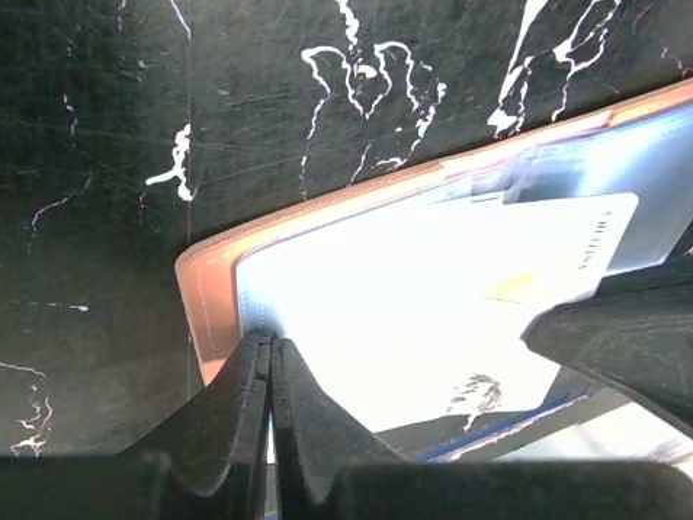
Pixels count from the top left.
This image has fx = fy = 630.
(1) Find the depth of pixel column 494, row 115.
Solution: approximately 13.2 cm
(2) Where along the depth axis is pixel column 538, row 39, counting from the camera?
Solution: approximately 12.1 cm
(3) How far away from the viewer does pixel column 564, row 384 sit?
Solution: approximately 33.0 cm
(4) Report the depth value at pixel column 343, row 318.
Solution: approximately 15.5 cm
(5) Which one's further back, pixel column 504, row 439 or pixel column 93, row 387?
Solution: pixel column 504, row 439
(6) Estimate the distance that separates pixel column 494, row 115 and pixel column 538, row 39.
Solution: approximately 1.6 cm
